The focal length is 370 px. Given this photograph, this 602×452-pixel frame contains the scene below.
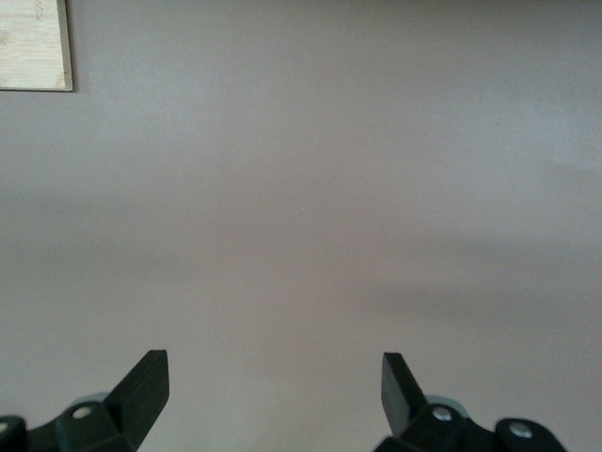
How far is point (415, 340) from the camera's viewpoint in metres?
0.581

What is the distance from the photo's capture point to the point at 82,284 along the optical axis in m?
0.586

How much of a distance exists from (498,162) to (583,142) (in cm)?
11.9

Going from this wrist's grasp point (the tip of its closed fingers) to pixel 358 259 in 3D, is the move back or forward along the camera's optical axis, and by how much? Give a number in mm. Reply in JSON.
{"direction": "forward", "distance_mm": 394}

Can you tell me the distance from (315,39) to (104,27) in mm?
295

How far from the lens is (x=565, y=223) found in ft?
1.746

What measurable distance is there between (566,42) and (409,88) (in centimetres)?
21.2

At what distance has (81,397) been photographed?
2.066ft

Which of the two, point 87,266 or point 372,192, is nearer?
point 372,192

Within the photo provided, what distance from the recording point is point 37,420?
64.4cm

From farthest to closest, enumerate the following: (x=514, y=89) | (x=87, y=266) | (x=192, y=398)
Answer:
(x=192, y=398) > (x=87, y=266) > (x=514, y=89)

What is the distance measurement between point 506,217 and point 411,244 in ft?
0.470

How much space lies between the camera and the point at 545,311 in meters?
0.561

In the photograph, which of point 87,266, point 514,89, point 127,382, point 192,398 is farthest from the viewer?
point 192,398

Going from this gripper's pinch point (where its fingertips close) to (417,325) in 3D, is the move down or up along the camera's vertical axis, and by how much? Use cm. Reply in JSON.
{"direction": "down", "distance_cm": 9.5}

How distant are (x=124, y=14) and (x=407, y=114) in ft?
1.369

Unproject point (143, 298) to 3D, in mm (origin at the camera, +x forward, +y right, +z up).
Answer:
(586, -259, -114)

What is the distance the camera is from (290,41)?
497 millimetres

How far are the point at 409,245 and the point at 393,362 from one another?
0.432 meters

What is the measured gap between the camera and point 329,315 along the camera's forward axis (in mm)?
579

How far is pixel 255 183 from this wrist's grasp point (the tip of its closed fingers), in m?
0.401

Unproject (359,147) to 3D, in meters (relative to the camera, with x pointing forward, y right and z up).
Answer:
(0.523, 0.081, 0.115)

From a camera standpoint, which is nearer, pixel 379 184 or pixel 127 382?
pixel 127 382

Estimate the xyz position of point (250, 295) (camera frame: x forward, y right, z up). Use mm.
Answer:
(577, -83, -107)

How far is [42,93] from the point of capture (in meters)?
0.525

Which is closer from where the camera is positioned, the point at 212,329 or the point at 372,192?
the point at 372,192

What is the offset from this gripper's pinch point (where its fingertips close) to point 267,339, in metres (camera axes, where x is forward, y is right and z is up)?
(0.428, -0.047, -0.122)
